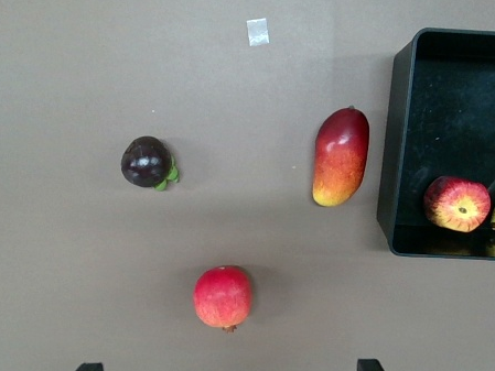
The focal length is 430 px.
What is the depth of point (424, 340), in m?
0.612
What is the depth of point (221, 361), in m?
0.626
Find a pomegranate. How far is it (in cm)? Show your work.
Position in the image: (224, 287)
Edge pixels: (222, 266), (222, 328)
Apparent span = 328 - 266 = 62 px
Actual span ≈ 7.9 cm
Distance = focal length × actual span / apparent span = 430 × 7.9 / 62 = 54.8 cm
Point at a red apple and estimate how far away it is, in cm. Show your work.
Position in the image: (456, 202)
Edge pixels: (450, 228), (463, 179)
Apparent span = √((463 - 450)² + (228 - 179)²) = 51 px
Actual span ≈ 6.0 cm
Distance = focal length × actual span / apparent span = 430 × 6.0 / 51 = 50.6 cm
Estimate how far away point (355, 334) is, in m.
0.611
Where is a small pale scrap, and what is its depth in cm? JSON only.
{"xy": [258, 31], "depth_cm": 51.8}
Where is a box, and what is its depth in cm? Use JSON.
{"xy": [459, 122], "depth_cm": 54.2}
